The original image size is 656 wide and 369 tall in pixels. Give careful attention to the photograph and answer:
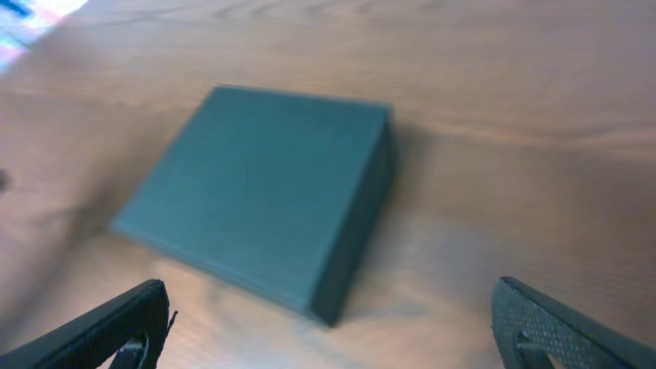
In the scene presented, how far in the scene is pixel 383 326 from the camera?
0.271 metres

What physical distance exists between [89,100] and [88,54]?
0.182 metres

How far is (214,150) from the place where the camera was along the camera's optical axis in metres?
0.309

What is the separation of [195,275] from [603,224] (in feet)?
1.222

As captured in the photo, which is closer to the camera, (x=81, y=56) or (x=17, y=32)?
(x=81, y=56)

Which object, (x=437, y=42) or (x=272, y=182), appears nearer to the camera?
(x=272, y=182)

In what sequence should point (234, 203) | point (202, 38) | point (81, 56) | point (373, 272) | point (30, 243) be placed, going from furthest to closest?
point (81, 56) → point (202, 38) → point (30, 243) → point (373, 272) → point (234, 203)

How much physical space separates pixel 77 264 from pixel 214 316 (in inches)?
8.02

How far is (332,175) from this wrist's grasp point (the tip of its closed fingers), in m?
0.170

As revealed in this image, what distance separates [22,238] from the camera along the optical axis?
435 millimetres

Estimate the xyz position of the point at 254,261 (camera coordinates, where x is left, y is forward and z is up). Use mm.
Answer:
(50, 236, -56)

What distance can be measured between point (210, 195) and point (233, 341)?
132 millimetres

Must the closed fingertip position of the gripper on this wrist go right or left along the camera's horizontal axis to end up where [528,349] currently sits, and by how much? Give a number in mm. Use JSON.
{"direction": "right", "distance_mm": 51}

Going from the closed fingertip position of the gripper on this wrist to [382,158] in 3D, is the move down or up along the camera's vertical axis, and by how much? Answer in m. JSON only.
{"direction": "up", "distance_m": 0.057}

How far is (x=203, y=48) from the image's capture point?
580 millimetres

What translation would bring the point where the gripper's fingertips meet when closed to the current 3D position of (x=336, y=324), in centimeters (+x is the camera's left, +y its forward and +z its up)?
(-1.0, 18.6, -8.4)

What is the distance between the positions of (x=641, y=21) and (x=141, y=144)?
25.28 inches

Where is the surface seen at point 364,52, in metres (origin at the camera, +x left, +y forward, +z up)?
(-0.055, 0.463, 0.182)

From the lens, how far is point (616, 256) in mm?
255

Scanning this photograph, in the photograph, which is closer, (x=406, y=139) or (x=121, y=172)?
(x=406, y=139)

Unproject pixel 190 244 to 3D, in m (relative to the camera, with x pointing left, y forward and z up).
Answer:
(0.105, 0.258, -0.048)

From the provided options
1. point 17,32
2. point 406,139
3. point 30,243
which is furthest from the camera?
point 17,32

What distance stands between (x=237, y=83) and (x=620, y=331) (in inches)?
19.69

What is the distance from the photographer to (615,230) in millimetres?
265

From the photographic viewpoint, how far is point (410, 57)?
0.434m

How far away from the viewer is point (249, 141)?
0.304 metres

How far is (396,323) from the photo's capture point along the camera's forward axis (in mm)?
269
